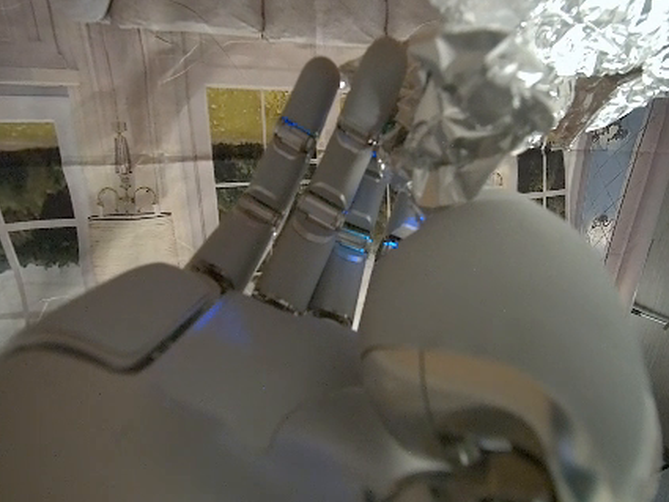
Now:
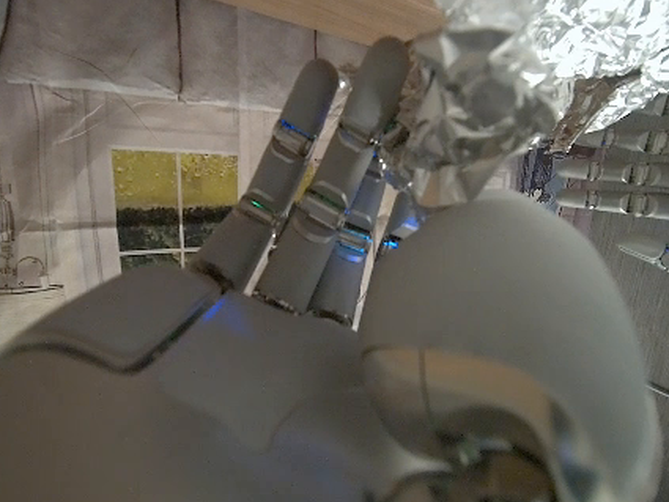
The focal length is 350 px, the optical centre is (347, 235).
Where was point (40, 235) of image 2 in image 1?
[151, 167]
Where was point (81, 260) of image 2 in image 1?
[184, 190]
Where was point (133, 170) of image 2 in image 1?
[224, 107]
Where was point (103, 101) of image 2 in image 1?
[197, 42]
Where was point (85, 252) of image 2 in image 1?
[188, 183]
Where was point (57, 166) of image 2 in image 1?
[162, 104]
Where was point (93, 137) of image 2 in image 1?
[190, 77]
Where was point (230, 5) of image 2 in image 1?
out of view
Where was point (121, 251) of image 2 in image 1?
[217, 182]
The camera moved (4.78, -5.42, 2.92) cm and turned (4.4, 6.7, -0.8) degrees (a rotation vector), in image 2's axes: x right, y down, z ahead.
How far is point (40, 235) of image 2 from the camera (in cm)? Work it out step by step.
Match in image 1: (151, 167)
Lens distortion: small
Without the rotation = (151, 167) rotated by (-4.4, -6.7, 0.8) degrees = (97, 187)
Shift in x = 97 - 40 = 57 px
Pixels from centre = 97 - 347 = -250 px
Depth = (focal length * move right - pixels from centre * move ahead) / shift = (350 * 4.78 - (-250) * 2.92) / 57 = (1673 - (-730)) / 57 = 2403 / 57 = 42.2 cm
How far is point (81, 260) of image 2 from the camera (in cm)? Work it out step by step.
Match in image 1: (184, 190)
Lens distortion: small
Without the rotation = (184, 190) rotated by (-4.4, -6.7, 0.8) degrees = (133, 212)
Shift in x = 133 - 81 = 52 px
Pixels from centre = 133 - 347 = -214 px
Depth = (focal length * move right - pixels from centre * move ahead) / shift = (350 * 4.78 - (-214) * 2.92) / 52 = (1673 - (-624.88)) / 52 = 2297.88 / 52 = 44.2 cm
